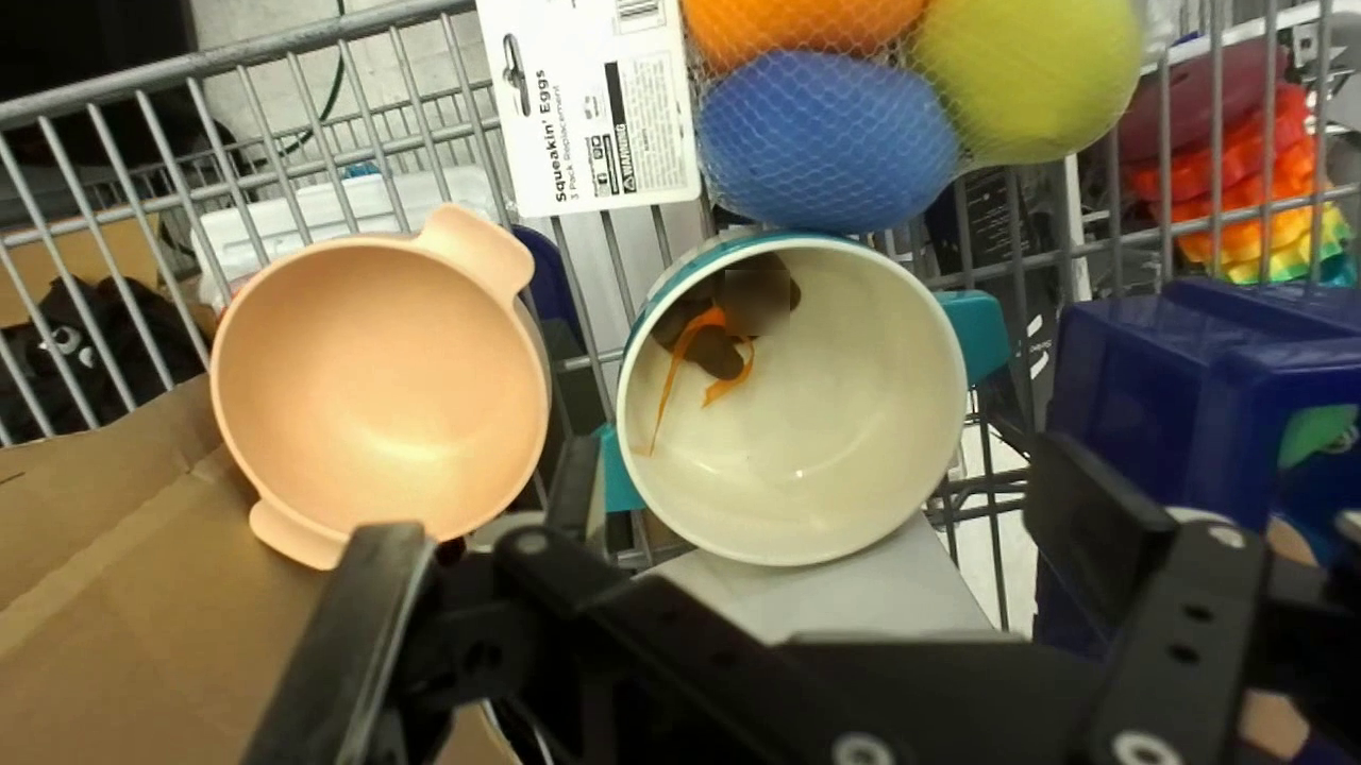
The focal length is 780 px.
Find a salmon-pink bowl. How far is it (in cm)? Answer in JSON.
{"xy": [380, 364], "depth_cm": 32.5}
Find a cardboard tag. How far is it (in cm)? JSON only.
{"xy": [588, 54], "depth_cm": 27.3}
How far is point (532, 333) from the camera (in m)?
0.281
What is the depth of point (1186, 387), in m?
0.232
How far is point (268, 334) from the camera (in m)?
0.293
